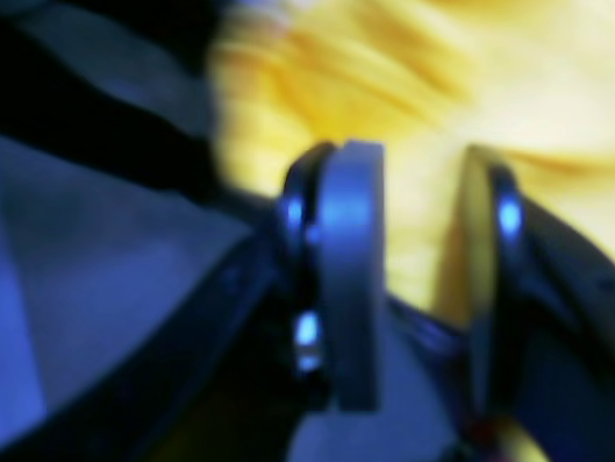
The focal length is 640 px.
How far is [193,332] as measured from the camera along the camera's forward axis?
79 mm

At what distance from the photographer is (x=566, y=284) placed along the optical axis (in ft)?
0.25

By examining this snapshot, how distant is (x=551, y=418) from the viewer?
0.08 metres

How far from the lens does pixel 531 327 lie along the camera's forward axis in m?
0.09
